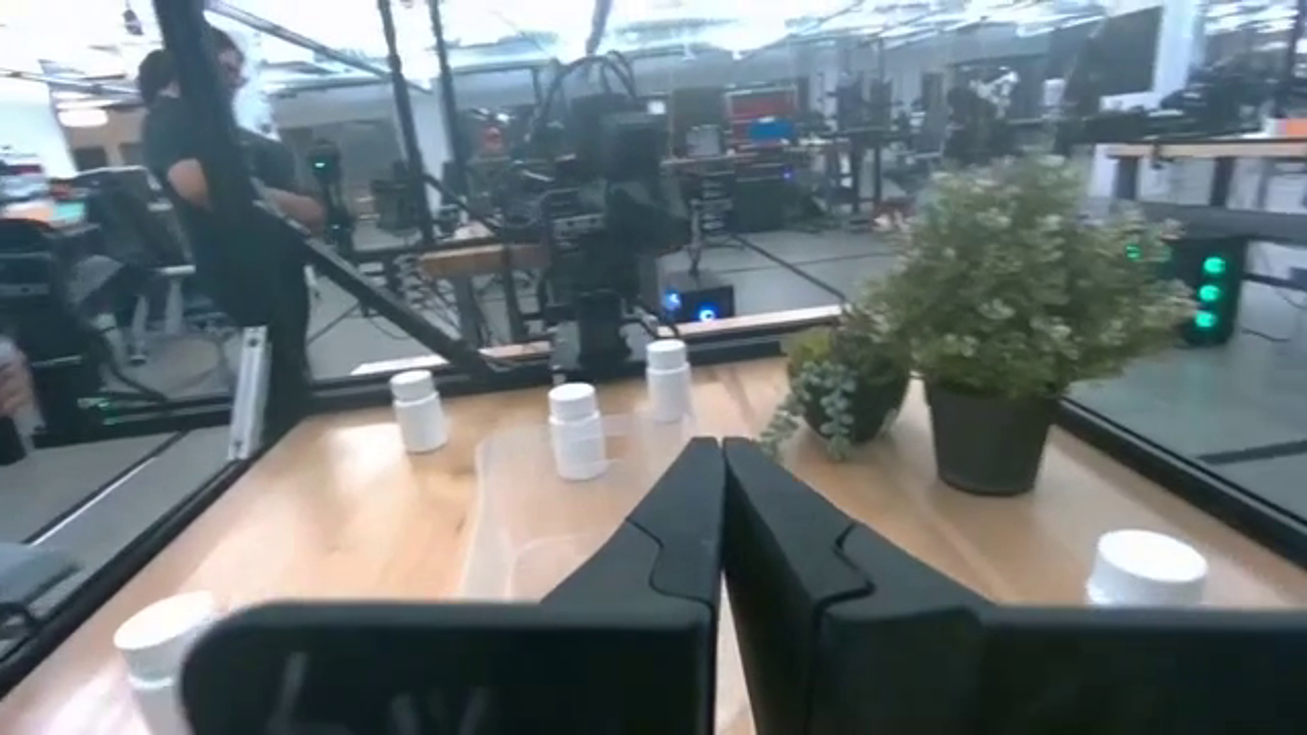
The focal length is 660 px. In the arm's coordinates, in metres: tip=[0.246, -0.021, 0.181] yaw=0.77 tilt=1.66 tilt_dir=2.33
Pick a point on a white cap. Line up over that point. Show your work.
White cap: at (1150, 570)
Going straight down, the gripper lands: below the image
Offset right in the image ≈ 0.177 m
Offset up in the image ≈ 0.125 m
Image right, in the arm's axes = (cos(yaw), sin(yaw)) = (cos(0.77), sin(0.77)) = (0.718, 0.696)
Image up, in the arm's axes = (-sin(yaw), cos(yaw)) = (-0.696, 0.718)
Move = offset right × image right + offset up × image up = 0.177 × (0.718, 0.696) + 0.125 × (-0.696, 0.718) = (0.040, 0.213) m
New position = tip + move = (0.246, -0.021) + (0.040, 0.213) = (0.286, 0.192) m
Distance to move = √(0.040² + 0.213²) = 0.217 m
Lined up already (within 0.02 m)? 0.217 ≥ 0.02, so no
